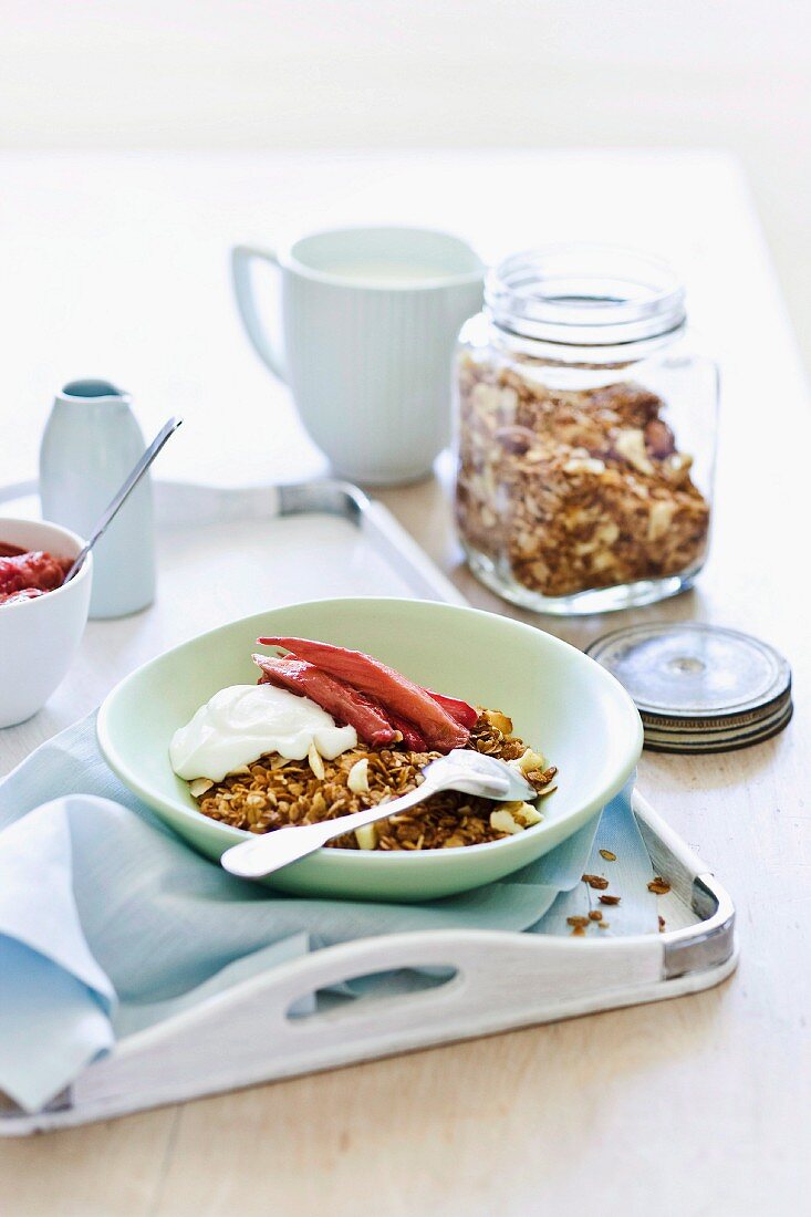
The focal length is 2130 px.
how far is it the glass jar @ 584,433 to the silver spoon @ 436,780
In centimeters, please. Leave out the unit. 26.3
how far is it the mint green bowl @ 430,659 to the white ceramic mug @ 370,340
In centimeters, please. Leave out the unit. 25.7
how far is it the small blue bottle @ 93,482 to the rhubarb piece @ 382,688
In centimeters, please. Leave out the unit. 20.5
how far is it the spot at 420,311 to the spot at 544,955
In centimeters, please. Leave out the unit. 41.9
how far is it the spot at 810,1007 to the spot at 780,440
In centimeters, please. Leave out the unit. 47.6
